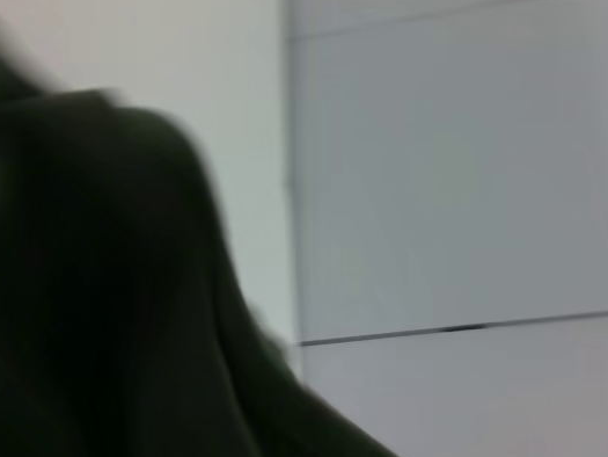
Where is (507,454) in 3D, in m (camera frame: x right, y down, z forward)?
(0.201, 0.223, 0.710)

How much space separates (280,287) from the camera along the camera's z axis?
0.614 meters

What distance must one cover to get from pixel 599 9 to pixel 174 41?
1.927 ft

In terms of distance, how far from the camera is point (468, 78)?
2.688ft

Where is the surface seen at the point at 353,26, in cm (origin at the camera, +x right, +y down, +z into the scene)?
(6.0, -24.7, 86.8)

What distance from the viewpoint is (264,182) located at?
0.591m

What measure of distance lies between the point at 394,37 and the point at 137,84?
56.5 centimetres

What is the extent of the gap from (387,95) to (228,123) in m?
0.378

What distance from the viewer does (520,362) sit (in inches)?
28.67

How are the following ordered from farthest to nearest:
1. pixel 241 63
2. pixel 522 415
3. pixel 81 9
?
pixel 522 415, pixel 241 63, pixel 81 9

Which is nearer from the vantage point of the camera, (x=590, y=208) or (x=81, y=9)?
(x=81, y=9)

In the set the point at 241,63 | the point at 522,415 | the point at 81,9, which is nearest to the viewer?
the point at 81,9

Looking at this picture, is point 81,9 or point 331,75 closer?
point 81,9

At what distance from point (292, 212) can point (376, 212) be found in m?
0.136

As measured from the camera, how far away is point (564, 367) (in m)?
0.720

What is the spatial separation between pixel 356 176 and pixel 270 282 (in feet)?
0.887

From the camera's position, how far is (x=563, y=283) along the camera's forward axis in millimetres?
740

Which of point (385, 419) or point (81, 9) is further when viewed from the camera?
point (385, 419)

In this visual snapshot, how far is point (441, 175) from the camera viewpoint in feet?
2.607

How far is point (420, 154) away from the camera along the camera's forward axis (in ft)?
2.646

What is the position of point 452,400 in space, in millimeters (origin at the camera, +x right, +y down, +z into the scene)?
(151, 177, 731)

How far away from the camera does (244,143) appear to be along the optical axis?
1.777ft

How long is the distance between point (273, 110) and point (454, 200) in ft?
0.809
